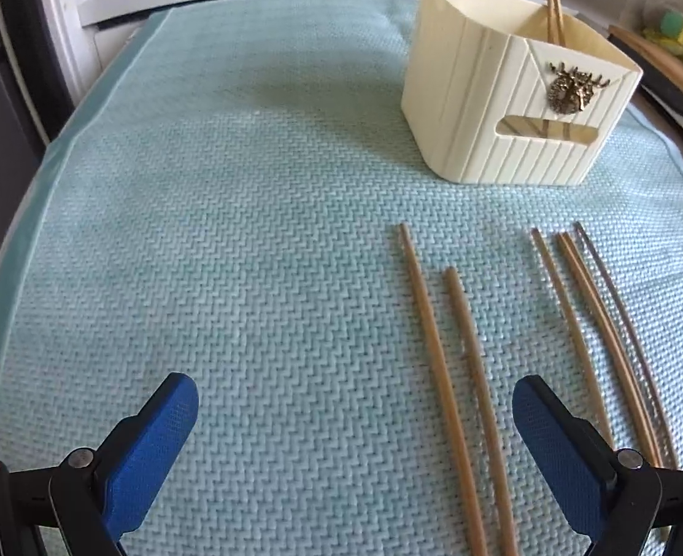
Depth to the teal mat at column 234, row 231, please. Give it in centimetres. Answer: Estimated at 23.7 cm.
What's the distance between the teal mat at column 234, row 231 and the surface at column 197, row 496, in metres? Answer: I'd say 0.159 m.
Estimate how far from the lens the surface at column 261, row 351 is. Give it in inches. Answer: That's 7.7 in.
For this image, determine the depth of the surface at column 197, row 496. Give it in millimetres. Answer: Estimated at 149 mm.
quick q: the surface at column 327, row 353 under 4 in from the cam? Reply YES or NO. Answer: NO
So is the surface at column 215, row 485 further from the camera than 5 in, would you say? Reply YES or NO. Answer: YES
